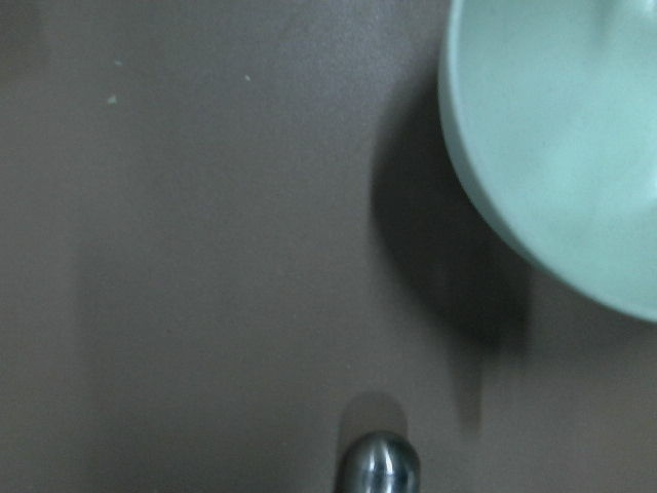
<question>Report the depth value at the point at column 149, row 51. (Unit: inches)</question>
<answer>6.5 in.</answer>
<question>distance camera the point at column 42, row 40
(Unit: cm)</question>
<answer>16.2 cm.</answer>
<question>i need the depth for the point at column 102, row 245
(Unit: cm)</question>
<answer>16.4 cm.</answer>
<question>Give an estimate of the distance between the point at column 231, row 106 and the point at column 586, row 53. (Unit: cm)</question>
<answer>12.9 cm.</answer>
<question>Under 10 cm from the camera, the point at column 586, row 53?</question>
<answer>No.</answer>
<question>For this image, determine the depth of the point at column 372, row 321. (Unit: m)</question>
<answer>0.171 m.</answer>
